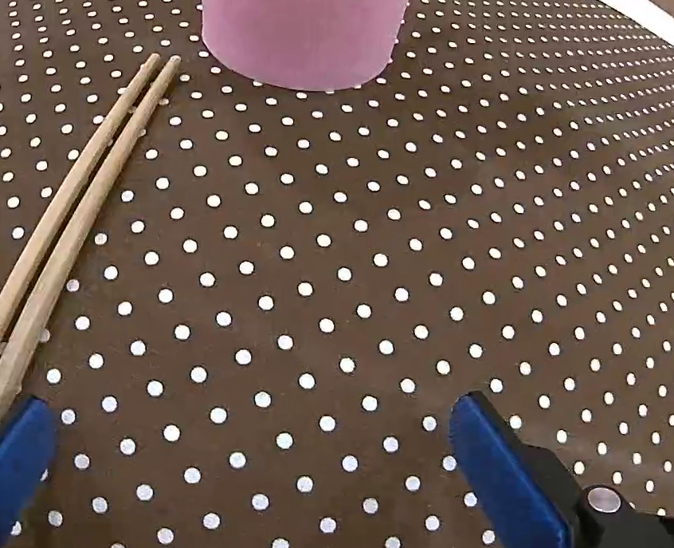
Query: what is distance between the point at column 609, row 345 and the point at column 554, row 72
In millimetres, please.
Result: 140 mm
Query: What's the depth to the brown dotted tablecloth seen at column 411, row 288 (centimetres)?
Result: 14.2 cm
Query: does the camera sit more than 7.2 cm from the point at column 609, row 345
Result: yes
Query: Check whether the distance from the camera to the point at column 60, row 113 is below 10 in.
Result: yes
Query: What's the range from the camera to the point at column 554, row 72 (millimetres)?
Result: 214 mm
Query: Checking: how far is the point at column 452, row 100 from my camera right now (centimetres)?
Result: 18.7 cm
